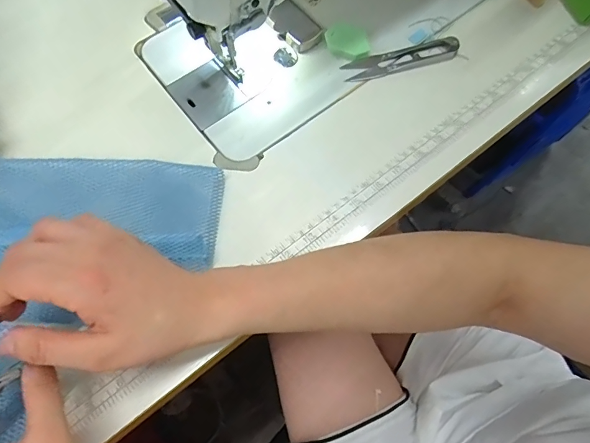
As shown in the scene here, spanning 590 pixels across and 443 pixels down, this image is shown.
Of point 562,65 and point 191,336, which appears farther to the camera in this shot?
point 562,65

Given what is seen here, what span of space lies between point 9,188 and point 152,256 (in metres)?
0.165

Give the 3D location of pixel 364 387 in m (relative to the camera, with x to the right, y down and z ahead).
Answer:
(0.071, 0.171, 0.420)

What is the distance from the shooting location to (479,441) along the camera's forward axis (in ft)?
1.268

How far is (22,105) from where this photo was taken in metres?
0.419

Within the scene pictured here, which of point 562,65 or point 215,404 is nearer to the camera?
point 562,65

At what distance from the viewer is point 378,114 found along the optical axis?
45.3 centimetres

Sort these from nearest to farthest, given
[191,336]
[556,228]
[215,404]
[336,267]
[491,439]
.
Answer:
[191,336] < [336,267] < [491,439] < [215,404] < [556,228]

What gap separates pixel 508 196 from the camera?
42.90 inches

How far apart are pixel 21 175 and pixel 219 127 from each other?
17.5 cm

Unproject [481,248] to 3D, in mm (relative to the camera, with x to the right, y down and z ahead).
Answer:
(139, 20, 307)

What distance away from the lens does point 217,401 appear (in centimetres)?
92.0

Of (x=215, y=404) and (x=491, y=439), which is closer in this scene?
(x=491, y=439)

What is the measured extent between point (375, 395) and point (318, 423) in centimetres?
6.5

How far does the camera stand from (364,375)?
424mm

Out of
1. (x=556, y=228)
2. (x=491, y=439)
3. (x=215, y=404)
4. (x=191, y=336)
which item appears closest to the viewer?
(x=191, y=336)

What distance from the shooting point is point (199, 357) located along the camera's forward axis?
1.048 feet

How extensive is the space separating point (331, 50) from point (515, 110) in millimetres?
282

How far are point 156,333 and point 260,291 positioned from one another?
7.3 centimetres

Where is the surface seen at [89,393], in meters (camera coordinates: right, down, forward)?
(-0.153, 0.128, 0.300)

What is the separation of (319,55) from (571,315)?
30.8cm

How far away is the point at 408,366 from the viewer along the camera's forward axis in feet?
1.650

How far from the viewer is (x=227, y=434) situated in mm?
910
